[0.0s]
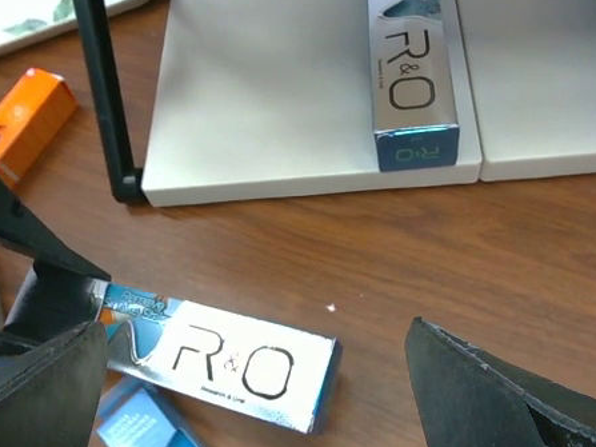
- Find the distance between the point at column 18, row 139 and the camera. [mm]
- around 407 millimeters
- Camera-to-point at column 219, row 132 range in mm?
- around 379 millimeters
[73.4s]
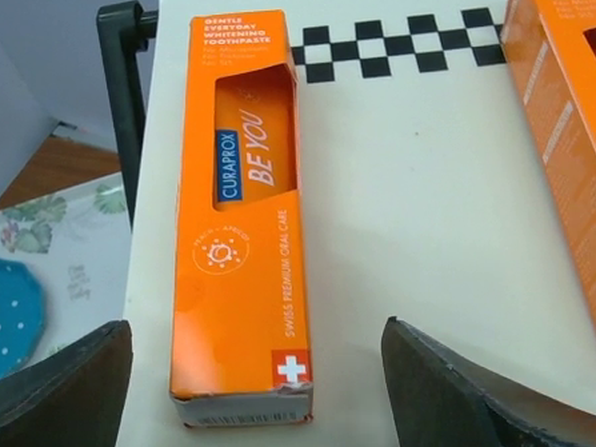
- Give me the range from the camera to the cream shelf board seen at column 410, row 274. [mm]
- around 179 millimeters
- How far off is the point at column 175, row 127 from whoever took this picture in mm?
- around 225 millimeters
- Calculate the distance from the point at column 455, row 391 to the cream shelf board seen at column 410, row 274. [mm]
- around 86 millimeters
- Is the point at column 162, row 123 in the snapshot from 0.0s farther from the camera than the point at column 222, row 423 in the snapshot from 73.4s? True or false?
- true
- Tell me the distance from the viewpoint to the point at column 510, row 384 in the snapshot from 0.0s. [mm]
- around 95 millimeters
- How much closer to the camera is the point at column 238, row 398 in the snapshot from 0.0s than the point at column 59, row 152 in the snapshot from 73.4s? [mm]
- 592 millimeters
